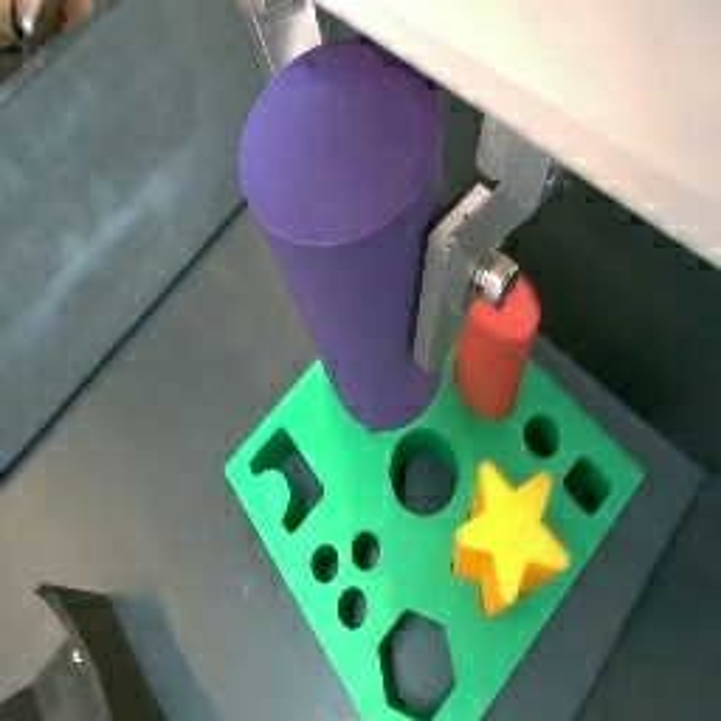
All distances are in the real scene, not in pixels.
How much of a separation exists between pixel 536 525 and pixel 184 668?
1.020ft

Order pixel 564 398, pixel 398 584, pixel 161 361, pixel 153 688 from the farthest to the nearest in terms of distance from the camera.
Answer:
pixel 161 361 > pixel 153 688 > pixel 564 398 > pixel 398 584

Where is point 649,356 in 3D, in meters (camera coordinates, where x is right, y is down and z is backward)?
(0.227, -0.002, -0.334)

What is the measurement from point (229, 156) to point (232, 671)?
41.4 centimetres

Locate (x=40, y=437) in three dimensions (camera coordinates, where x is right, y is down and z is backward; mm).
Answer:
(-341, 64, -476)

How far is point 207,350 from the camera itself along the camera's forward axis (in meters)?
0.475

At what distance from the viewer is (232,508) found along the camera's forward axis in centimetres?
41.1

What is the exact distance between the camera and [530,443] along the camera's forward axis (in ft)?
1.234

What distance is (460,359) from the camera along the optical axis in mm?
319

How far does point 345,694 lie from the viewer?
343 mm

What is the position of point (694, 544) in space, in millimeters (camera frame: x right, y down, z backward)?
(251, 102, -320)

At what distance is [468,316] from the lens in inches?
10.56

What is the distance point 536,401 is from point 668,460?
0.400ft

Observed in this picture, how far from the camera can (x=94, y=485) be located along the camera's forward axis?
0.445 m

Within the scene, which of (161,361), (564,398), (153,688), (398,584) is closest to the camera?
(398,584)

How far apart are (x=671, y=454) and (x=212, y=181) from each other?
0.506 meters

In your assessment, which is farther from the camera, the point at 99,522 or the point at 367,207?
the point at 99,522

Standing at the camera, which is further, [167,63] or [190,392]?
[167,63]

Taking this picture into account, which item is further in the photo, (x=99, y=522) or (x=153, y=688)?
(x=99, y=522)

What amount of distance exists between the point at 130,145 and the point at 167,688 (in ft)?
1.363

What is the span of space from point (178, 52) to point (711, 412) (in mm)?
572

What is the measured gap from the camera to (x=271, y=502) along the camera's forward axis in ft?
1.162

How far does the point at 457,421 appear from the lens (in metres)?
0.348
